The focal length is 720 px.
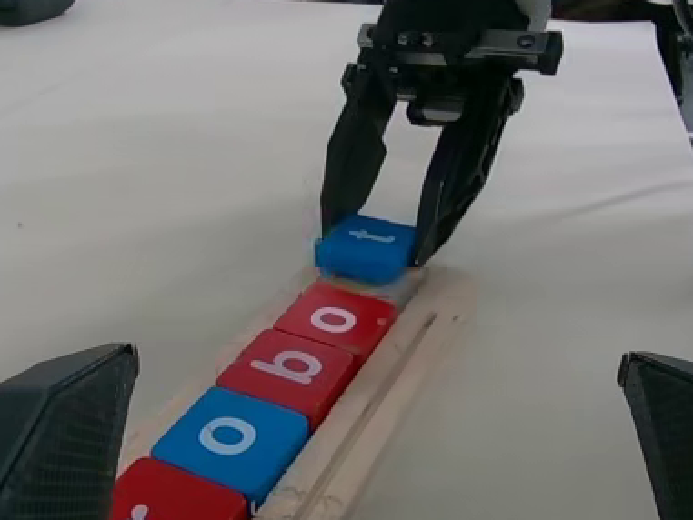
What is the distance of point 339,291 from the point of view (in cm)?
25.1

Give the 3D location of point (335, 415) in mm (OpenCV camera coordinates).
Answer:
(-3, 45, 204)

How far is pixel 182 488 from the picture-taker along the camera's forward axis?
0.550 feet

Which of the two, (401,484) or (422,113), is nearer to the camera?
(401,484)

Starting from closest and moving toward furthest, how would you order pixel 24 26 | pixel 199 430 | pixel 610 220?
pixel 199 430
pixel 610 220
pixel 24 26

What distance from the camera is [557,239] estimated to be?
1.087ft

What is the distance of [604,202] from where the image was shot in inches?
14.52

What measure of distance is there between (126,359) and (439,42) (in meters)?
0.21

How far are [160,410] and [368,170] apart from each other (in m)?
0.14

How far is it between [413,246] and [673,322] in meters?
0.10

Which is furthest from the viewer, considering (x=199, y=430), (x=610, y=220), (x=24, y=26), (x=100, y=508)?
(x=24, y=26)

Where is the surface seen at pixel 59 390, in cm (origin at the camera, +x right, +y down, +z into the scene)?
(-3.0, 1.4, 7.3)

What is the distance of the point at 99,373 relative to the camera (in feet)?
0.28

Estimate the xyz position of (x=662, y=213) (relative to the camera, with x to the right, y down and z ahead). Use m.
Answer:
(0.157, -0.023, 0.361)

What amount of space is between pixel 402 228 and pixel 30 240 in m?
0.16

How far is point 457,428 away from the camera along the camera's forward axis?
0.22 meters

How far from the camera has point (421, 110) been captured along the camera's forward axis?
293 millimetres

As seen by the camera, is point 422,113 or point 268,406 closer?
point 268,406

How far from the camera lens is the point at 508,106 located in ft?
0.93

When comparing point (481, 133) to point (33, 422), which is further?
point (481, 133)

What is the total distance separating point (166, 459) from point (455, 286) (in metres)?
0.14

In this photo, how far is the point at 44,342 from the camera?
0.25m

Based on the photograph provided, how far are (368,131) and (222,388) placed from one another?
138 mm
